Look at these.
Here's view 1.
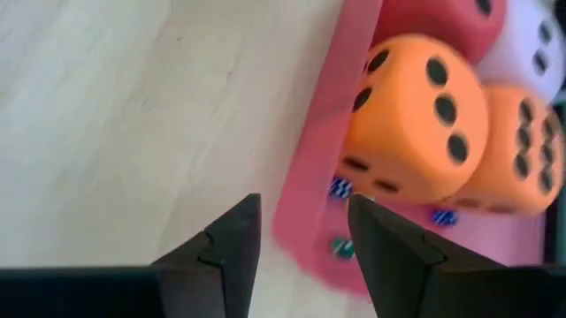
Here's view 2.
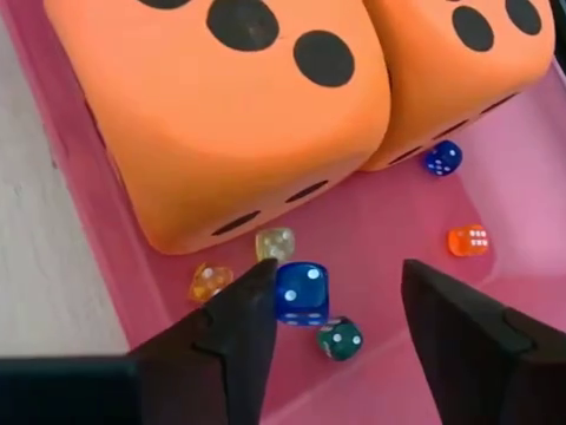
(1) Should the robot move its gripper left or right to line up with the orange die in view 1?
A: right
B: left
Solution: A
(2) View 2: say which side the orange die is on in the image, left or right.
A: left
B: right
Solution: B
